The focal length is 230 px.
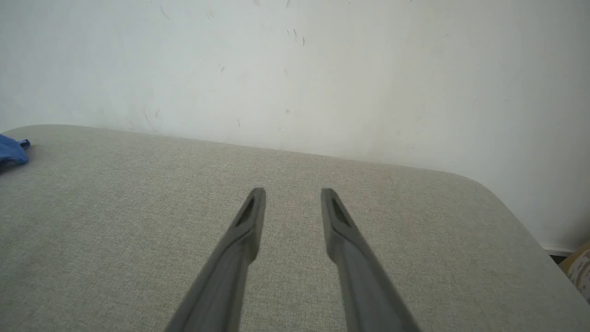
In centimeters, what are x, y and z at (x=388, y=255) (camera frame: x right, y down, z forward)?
(11.2, 10.6, 26.5)

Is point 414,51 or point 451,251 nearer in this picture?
point 451,251

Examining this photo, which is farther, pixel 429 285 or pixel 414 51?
pixel 414 51

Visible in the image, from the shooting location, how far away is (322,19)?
428mm

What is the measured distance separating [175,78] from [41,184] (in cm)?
33.9

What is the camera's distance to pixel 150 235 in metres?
0.255

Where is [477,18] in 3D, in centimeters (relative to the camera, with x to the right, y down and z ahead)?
(33.0, -26.3, 38.8)

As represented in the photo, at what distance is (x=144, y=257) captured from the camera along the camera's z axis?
9.17 inches

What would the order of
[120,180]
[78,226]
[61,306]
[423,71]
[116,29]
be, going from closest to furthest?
1. [61,306]
2. [78,226]
3. [120,180]
4. [423,71]
5. [116,29]

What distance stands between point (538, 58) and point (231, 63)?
612 mm

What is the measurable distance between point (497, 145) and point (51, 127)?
40.66 inches

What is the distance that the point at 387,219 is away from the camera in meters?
0.316

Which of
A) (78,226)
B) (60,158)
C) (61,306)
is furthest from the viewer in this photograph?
(60,158)

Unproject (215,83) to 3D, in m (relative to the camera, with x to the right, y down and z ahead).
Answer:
(-0.182, -0.192, 0.533)

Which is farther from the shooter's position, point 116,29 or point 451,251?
point 116,29

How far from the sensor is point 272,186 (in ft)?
1.144

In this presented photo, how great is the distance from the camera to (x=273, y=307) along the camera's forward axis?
208 mm

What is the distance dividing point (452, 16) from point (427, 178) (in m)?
0.297

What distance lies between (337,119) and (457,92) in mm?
252

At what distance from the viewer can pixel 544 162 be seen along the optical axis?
1.689 feet

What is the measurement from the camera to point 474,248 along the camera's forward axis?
0.956 feet

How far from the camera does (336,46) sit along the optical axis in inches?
17.79

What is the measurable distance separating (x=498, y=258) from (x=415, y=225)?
0.107 meters
